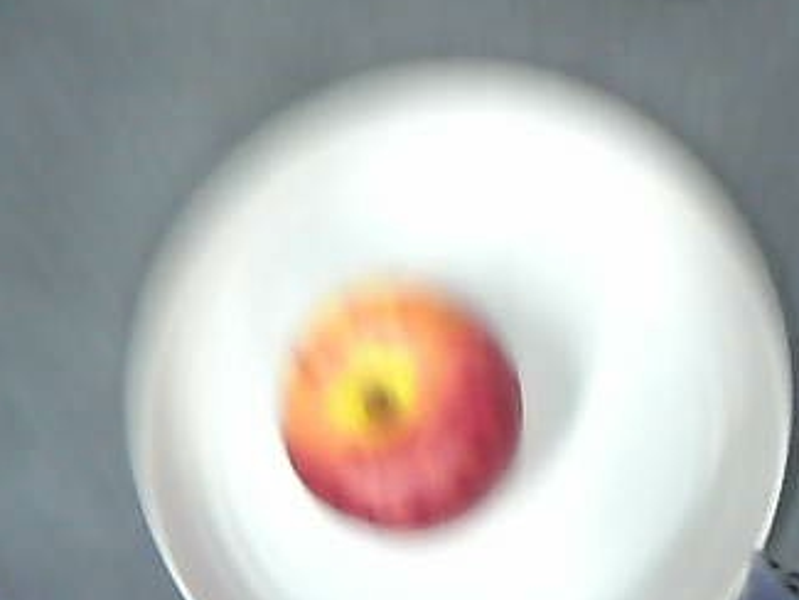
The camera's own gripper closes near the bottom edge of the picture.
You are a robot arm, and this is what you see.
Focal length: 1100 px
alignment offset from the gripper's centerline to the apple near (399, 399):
right: 0.003 m / down: 0.047 m
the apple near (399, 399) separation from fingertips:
0.175 m
